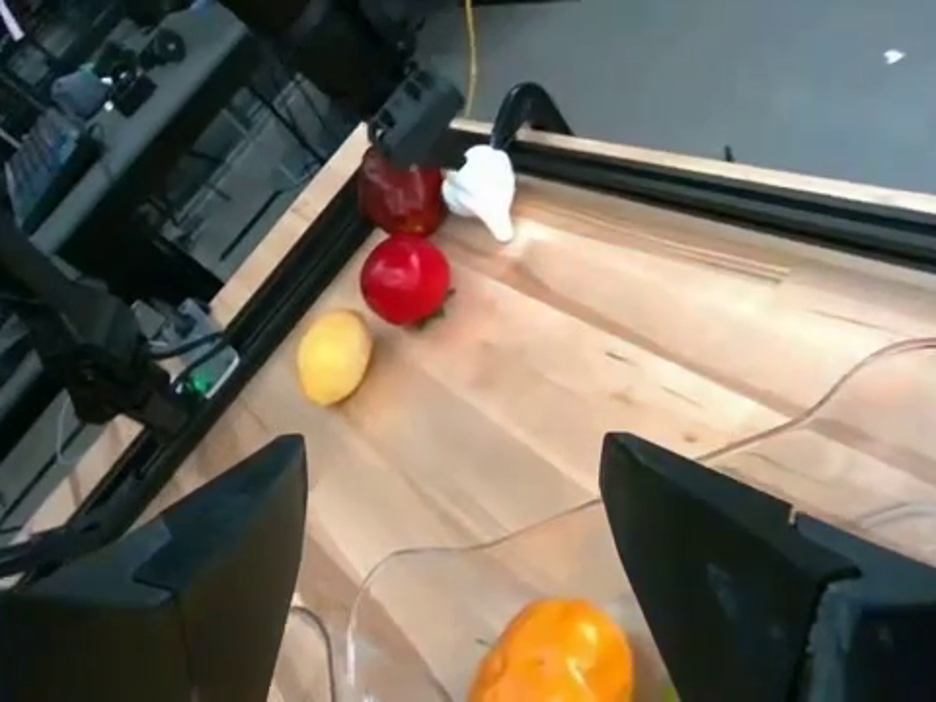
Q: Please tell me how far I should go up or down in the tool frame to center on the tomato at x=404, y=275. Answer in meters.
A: Down: 0.057 m
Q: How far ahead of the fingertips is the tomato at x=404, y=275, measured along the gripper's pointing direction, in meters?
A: 0.375 m
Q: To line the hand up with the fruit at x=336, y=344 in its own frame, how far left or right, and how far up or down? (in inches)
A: Left: 2.5 in, down: 4.3 in
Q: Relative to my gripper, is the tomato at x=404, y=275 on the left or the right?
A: Left
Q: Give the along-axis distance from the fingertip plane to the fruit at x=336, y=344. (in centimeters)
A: 36.8 cm
